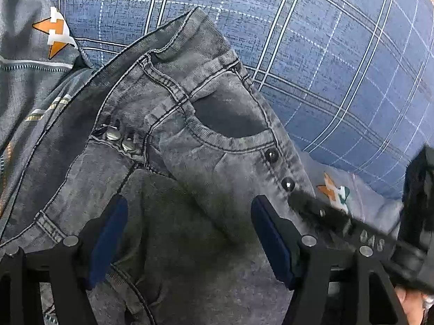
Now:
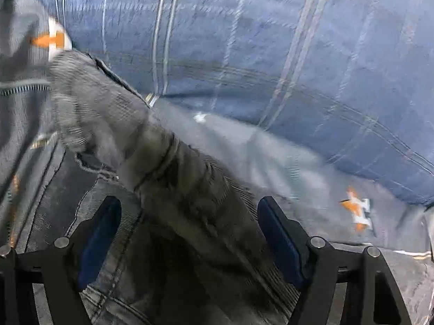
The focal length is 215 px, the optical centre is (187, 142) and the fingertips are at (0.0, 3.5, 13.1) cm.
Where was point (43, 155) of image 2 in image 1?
[36, 127]
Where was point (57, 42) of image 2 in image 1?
[57, 28]
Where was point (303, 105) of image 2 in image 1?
[277, 94]
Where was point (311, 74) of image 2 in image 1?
[285, 65]
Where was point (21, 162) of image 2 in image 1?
[16, 132]
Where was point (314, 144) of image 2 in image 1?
[290, 132]
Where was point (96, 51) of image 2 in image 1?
[91, 39]
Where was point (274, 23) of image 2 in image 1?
[252, 19]
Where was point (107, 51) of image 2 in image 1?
[101, 39]
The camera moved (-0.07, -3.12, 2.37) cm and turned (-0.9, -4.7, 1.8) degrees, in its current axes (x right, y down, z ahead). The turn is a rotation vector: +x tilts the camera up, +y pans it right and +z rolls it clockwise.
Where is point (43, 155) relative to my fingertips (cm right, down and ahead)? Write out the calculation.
Same point in image 1: (36, 127)
Lens distortion: too large to triangulate
Estimated depth ≈ 21.1 cm
Right of the camera ≈ -16.9 cm
Down from the camera ≈ 1.5 cm
Offset = (right, down, depth) − fingertips = (-16.9, 1.5, 21.1) − (0.0, 3.5, 13.1) = (-16.9, -2.0, 8.0) cm
Between the fingers? no
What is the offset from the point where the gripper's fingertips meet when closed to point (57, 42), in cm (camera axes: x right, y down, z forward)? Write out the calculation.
Same point in image 1: (57, 28)
Lens distortion: too large to triangulate
Estimated depth ≈ 23.2 cm
Right of the camera ≈ -17.9 cm
Down from the camera ≈ -13.6 cm
Offset = (right, down, depth) − fingertips = (-17.9, -13.6, 23.2) − (0.0, 3.5, 13.1) = (-17.9, -17.1, 10.1) cm
Between the fingers? no
